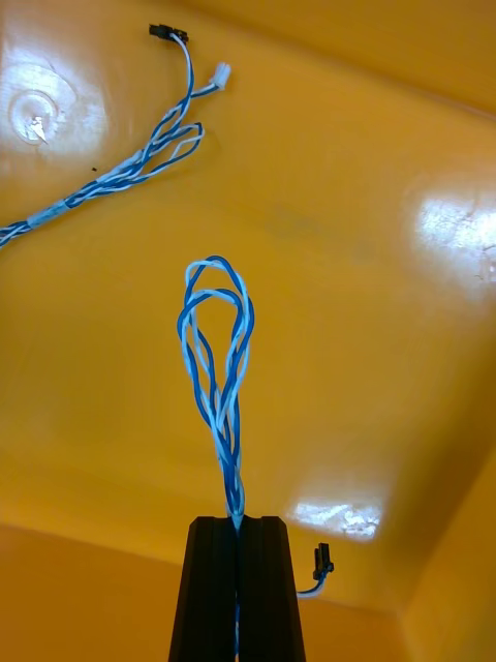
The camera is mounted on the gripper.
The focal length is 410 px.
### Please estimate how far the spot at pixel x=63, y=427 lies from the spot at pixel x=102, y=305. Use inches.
3

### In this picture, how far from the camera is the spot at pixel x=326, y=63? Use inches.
6

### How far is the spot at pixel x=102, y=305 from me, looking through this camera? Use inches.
7

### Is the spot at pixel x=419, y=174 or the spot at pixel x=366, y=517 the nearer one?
spot at pixel x=419, y=174

